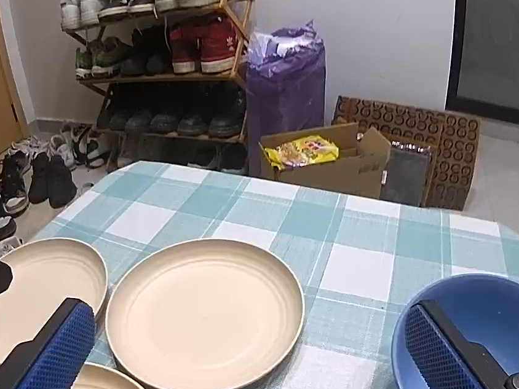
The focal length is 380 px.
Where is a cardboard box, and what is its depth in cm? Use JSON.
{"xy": [356, 173], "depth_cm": 94.7}
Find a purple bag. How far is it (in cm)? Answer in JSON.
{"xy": [285, 62], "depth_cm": 89.2}
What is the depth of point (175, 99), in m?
1.318
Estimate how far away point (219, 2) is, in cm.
98.6
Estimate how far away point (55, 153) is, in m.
1.496
